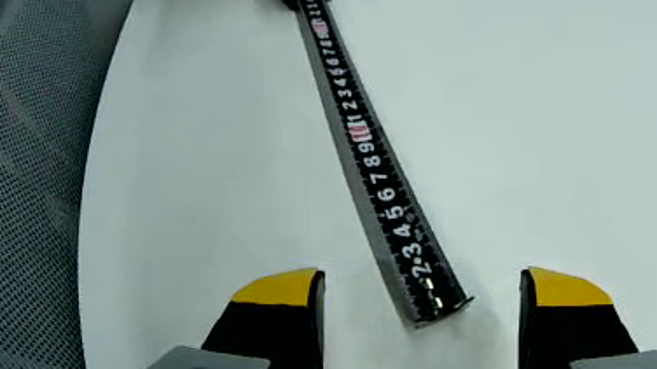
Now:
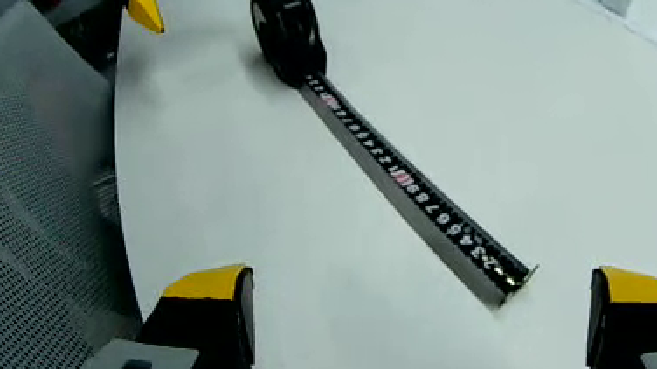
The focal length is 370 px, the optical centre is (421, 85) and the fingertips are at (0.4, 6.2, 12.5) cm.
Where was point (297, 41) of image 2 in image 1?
out of view
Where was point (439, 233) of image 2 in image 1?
[372, 211]
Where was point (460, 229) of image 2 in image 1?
[401, 215]
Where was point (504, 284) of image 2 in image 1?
[426, 303]
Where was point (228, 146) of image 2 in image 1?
[207, 63]
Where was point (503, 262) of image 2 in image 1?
[438, 275]
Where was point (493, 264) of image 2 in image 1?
[424, 273]
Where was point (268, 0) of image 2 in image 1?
out of view
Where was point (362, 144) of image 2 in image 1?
[331, 82]
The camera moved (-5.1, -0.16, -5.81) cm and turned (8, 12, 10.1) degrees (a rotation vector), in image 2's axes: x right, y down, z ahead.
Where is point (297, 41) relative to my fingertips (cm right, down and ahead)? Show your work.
Match in image 1: out of view, so can't triangulate
Estimated depth ≈ 30.0 cm
Right of the camera ≈ -10.4 cm
Down from the camera ≈ -3.8 cm
From the fingertips = (right, down, depth) - fingertips = (-10.4, -3.8, 30.0) - (0.4, 6.2, 12.5) = (-10.8, -10.0, 17.5) cm
If I closed now, would that point be between the fingertips? no
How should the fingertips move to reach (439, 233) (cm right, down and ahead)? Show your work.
Match in image 1: (372, 211)
Lens distortion: small
Corrected for the turn = (372, 211) rotated by (-8, -12, -10.1) degrees = (315, 294)
Disparity in x = 315 - 439 = -124 px
Pixels from centre = 315 - 421 = -106 px
Depth = (focal length · move right - pixels from centre · move ahead) / disparity = (370 · (-5.1) - (-106) · (-5.81)) / (-124) = (-1887 - 615.86) / (-124) = -2502.86 / (-124) = 20.2 cm
Right of the camera ≈ 1.1 cm
Down from the camera ≈ 8.5 cm
From the fingertips = (right, down, depth) - fingertips = (1.1, 8.5, 20.2) - (0.4, 6.2, 12.5) = (0.7, 2.3, 7.7) cm
If I closed now, would that point be between the fingertips? no
